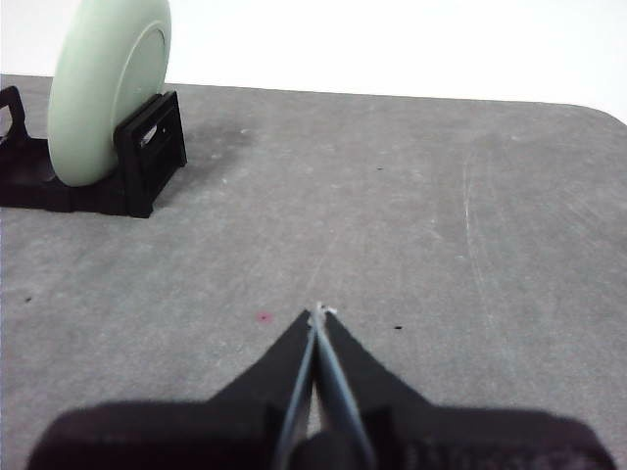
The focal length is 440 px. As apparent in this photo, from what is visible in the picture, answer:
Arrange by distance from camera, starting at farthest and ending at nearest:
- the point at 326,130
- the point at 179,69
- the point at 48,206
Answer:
the point at 179,69
the point at 326,130
the point at 48,206

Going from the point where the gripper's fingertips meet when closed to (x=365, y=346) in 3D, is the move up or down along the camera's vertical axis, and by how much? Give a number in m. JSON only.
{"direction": "down", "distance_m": 0.041}

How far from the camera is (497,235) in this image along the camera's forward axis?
0.383 m

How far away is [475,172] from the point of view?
48.7cm

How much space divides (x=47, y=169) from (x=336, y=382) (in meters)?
0.448

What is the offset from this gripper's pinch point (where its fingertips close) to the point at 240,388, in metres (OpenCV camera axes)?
(-0.016, -0.001, -0.040)

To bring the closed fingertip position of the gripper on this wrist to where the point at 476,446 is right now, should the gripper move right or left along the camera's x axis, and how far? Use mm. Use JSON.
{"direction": "right", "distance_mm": 17}

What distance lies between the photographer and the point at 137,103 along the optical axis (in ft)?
1.266

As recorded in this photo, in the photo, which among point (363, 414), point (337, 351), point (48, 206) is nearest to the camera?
point (363, 414)

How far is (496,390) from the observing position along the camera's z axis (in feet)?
0.823

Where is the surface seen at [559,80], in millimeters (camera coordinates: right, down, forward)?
(366, -235, 682)

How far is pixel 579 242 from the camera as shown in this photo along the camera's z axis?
0.378m

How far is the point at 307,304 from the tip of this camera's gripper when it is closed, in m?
0.183

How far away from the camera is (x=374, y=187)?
1.480ft

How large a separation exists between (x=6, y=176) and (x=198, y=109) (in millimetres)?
273

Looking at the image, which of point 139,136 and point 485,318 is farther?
point 139,136

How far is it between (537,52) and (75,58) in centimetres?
62.9

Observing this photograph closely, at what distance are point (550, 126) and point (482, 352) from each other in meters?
0.463

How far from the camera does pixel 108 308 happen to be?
29.3cm

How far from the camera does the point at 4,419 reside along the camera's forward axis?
224mm

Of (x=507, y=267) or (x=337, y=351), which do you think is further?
(x=507, y=267)

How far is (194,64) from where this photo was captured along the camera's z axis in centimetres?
71.0

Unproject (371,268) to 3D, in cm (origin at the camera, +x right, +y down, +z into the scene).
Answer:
(3.9, 2.7, 34.0)

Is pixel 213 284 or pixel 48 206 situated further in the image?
pixel 48 206

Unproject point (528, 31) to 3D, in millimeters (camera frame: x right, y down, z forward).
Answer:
(302, -295, 648)

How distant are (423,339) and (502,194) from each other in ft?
0.752

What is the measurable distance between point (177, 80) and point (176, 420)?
29.86 inches
